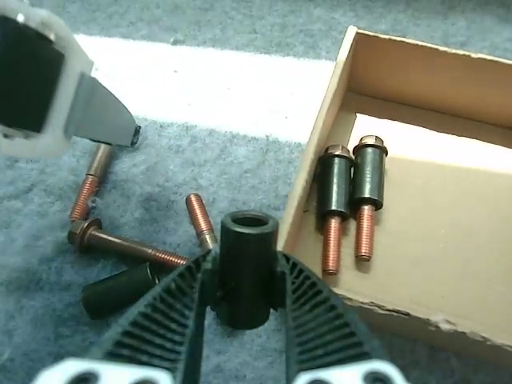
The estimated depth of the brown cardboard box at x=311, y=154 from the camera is 170 millimetres.
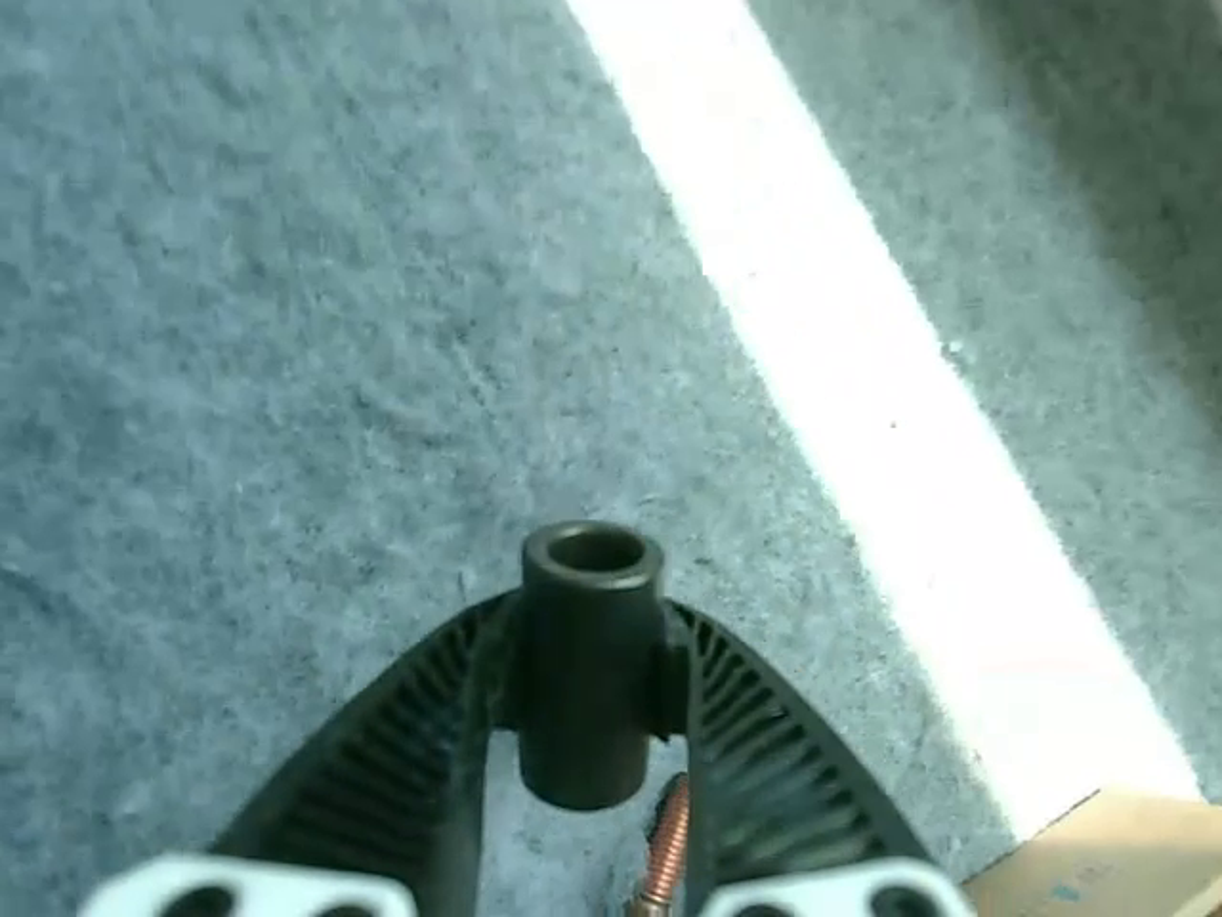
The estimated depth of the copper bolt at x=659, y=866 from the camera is 198 millimetres.
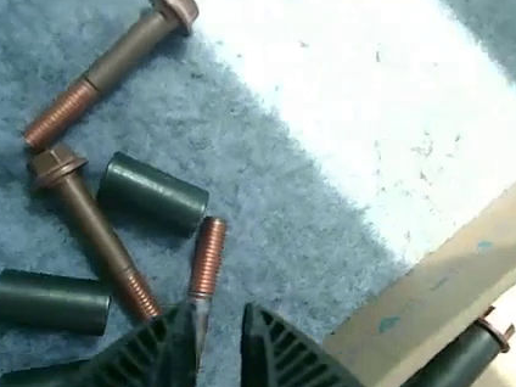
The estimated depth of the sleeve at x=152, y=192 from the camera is 179 millimetres.
